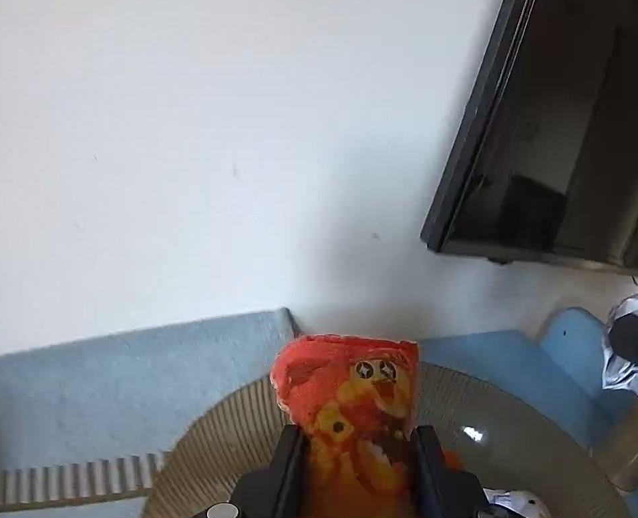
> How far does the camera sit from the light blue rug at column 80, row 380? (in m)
The depth of the light blue rug at column 80, row 380 is 0.240 m.
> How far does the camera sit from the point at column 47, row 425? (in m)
The depth of the point at column 47, row 425 is 0.210 m.
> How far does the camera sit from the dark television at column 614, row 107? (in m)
The depth of the dark television at column 614, row 107 is 0.199 m.
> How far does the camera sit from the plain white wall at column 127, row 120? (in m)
The depth of the plain white wall at column 127, row 120 is 0.206 m.
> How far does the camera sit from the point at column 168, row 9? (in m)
The depth of the point at column 168, row 9 is 0.184 m.
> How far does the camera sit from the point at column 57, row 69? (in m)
The depth of the point at column 57, row 69 is 0.172 m.
